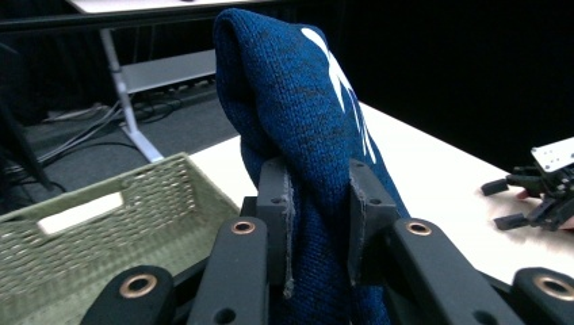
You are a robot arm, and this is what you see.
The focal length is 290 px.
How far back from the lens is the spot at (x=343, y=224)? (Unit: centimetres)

About 9.2cm

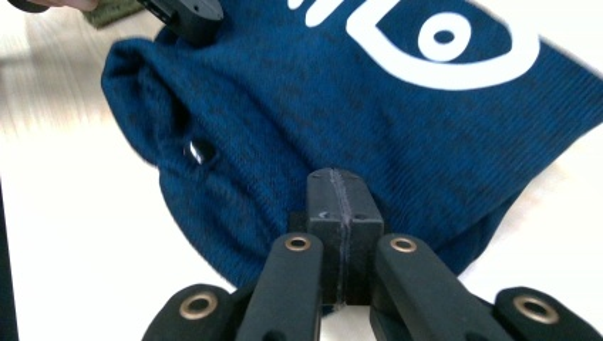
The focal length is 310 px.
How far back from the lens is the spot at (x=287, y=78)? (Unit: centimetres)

About 16.6cm

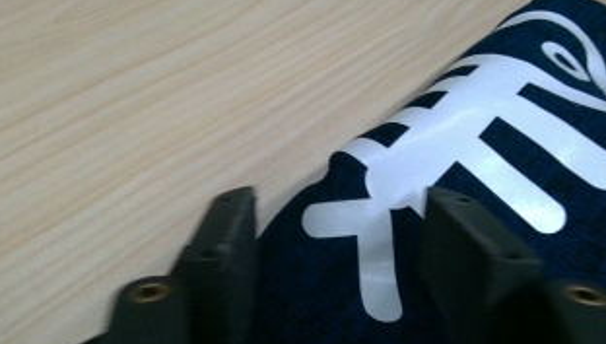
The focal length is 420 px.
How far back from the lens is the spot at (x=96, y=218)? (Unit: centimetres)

About 15.4cm

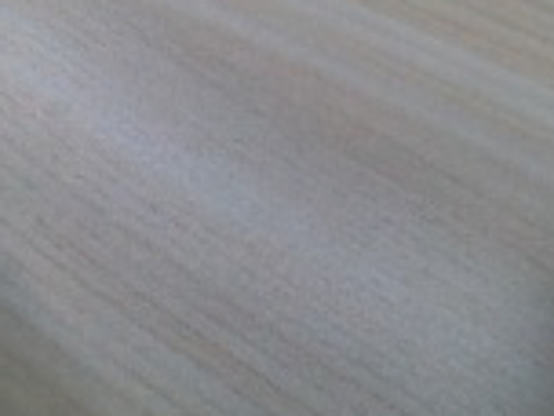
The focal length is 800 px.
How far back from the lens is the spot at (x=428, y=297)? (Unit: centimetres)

About 10.7cm

